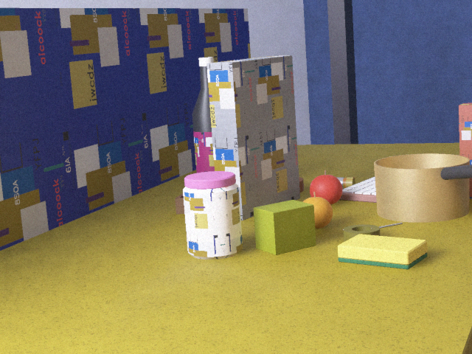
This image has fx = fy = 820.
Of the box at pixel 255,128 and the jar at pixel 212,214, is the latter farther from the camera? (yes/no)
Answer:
no
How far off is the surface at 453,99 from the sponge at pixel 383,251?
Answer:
approximately 3.45 m
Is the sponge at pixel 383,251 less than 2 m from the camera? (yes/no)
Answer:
yes
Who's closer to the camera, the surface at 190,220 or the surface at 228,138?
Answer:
the surface at 190,220
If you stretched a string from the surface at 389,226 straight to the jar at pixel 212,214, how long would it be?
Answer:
approximately 0.34 m
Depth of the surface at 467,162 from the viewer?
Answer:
approximately 1.45 m
